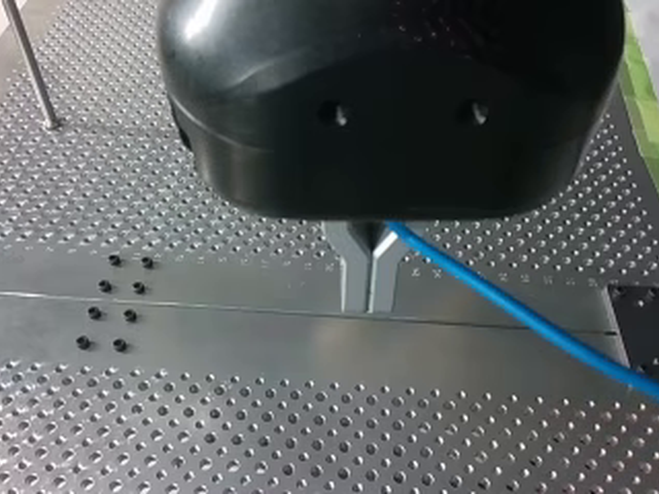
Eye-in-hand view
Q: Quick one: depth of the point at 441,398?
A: 490mm
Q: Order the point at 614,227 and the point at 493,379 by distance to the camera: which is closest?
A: the point at 493,379
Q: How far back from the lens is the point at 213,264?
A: 575mm
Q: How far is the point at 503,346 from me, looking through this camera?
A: 524mm
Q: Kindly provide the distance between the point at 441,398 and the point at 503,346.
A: 76mm
